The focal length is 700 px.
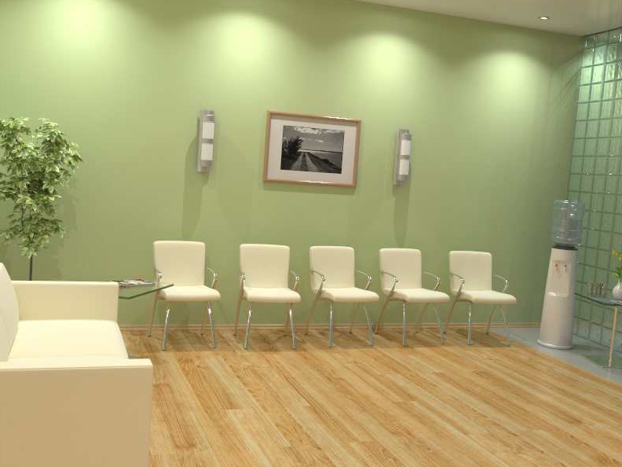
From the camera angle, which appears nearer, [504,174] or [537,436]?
[537,436]

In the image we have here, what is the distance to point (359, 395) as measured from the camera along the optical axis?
515 centimetres

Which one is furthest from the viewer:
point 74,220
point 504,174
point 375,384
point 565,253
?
point 504,174

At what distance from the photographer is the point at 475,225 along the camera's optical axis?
772 centimetres

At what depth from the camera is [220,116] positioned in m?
6.64

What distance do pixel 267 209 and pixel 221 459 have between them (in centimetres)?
340

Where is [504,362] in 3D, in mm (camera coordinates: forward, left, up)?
(6405, -1772, -1183)

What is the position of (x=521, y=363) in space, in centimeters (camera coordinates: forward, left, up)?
(642, -193, -119)

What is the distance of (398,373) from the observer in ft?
19.1

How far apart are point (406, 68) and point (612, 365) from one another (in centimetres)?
354

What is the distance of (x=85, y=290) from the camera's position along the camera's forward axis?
4.75 metres

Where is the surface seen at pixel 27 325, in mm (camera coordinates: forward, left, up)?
(4399, 1801, -585)

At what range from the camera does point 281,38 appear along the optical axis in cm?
676

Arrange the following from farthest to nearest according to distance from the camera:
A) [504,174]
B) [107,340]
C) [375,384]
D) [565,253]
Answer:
[504,174] → [565,253] → [375,384] → [107,340]

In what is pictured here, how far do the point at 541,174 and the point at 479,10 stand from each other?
2035mm

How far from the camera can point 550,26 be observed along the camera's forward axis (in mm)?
7537

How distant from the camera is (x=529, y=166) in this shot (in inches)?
310

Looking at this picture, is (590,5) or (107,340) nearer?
(107,340)

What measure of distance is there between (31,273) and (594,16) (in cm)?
583

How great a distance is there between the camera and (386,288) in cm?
708

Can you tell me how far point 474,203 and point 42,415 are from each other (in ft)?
18.9

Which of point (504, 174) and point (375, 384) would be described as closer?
point (375, 384)

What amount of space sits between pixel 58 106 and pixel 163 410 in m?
3.07
